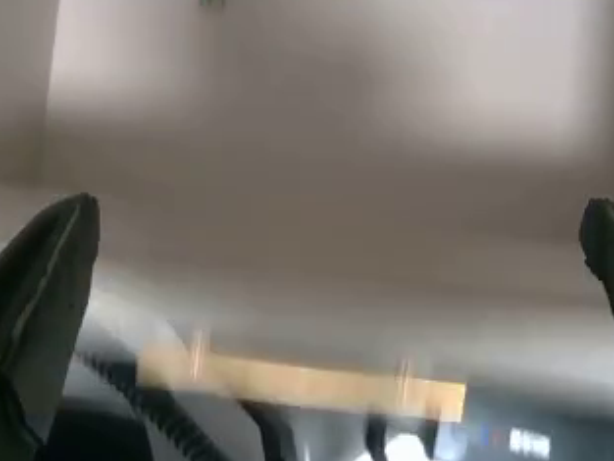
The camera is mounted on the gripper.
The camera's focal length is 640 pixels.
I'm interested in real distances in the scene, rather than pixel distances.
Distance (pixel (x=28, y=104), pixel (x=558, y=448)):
626 mm.
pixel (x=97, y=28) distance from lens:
377 mm.
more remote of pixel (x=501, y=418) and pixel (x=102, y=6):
Pixel (x=501, y=418).
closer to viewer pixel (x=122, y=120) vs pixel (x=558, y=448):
Pixel (x=122, y=120).
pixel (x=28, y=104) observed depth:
364 mm.
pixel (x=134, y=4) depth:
371 mm.
